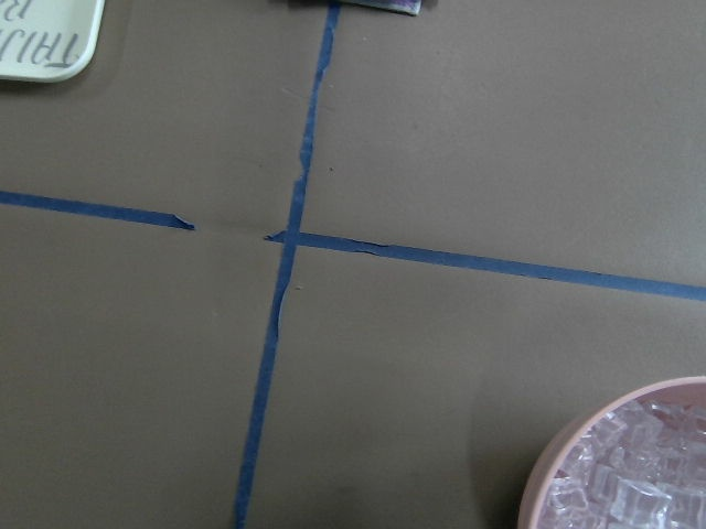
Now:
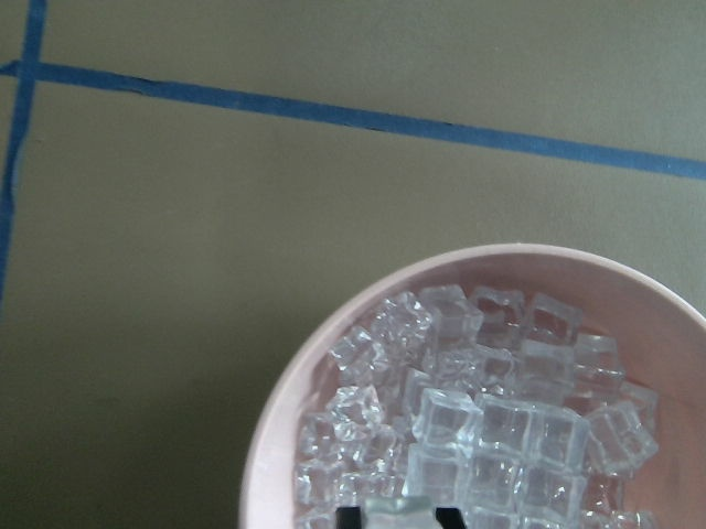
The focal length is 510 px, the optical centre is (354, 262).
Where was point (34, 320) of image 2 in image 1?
[292, 424]
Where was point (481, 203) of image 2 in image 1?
[628, 334]
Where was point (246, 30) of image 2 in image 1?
[447, 209]
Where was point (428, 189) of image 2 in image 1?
[587, 323]
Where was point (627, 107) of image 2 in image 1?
out of view
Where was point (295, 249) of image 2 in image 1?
[489, 370]
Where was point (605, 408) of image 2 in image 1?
out of view
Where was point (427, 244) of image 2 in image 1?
[590, 365]
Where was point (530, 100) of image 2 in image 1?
[657, 257]
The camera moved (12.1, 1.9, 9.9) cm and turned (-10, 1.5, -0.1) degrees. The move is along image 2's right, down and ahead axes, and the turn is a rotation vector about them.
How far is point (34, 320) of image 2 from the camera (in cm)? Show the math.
Same point in image 1: (292, 424)
Lens distortion: small
With the camera's turn undone = (292, 424) rotated by (10, -1.5, 0.1) degrees = (281, 331)
Disparity in x = 281 - 34 = 247 px
Pixels from centre = 281 - 354 = -73 px
Depth = (focal length * move right - pixels from centre * move ahead) / disparity = (510 * 12.1 - (-73) * 9.9) / 247 = (6171 - (-722.7)) / 247 = 6893.7 / 247 = 27.9 cm
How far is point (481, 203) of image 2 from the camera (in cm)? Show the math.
Same point in image 1: (628, 334)
Lens distortion: small
With the camera's turn undone = (628, 334) rotated by (10, -1.5, 0.1) degrees = (609, 245)
Disparity in x = 609 - 481 = 128 px
Pixels from centre = 609 - 354 = 255 px
Depth = (focal length * move right - pixels from centre * move ahead) / disparity = (510 * 12.1 - 255 * 9.9) / 128 = (6171 - 2524.5) / 128 = 3646.5 / 128 = 28.5 cm
